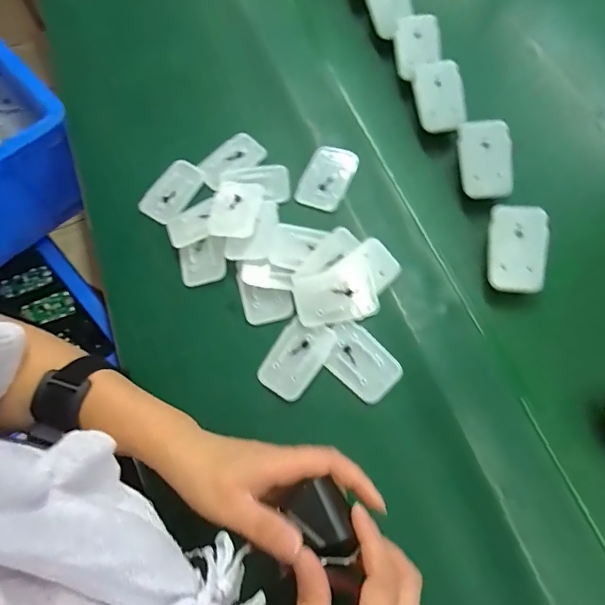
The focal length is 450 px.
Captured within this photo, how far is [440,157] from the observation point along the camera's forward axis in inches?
17.82

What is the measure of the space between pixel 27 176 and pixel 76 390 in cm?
32.6

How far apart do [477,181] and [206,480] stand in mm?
334

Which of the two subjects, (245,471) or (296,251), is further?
(296,251)

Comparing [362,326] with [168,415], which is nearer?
[168,415]

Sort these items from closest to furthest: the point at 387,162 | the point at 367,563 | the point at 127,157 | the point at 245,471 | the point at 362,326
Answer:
the point at 367,563, the point at 245,471, the point at 362,326, the point at 387,162, the point at 127,157

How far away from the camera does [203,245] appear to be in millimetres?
428

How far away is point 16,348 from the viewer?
1.025 feet

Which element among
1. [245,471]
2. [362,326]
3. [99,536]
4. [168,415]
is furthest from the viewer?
[362,326]

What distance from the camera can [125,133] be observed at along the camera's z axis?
1.463 metres

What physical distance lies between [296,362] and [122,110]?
4.360ft

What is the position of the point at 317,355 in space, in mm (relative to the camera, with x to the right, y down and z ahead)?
(13, 44, 376)

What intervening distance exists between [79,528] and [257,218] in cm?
28.9

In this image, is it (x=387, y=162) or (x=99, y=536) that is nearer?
(x=99, y=536)

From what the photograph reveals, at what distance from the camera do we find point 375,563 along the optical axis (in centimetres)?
26.0

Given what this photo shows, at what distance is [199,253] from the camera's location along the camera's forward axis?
428 mm

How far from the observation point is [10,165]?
0.495 metres

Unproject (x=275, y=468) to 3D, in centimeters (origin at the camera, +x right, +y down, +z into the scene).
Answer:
(-1.7, 10.8, 29.0)

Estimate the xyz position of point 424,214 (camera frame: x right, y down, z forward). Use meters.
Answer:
(0.125, -0.090, 0.458)

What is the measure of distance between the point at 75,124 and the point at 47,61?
0.203 m

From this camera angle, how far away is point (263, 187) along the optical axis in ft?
1.453

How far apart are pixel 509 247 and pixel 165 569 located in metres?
0.331

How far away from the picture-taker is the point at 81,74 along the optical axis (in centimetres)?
127.0
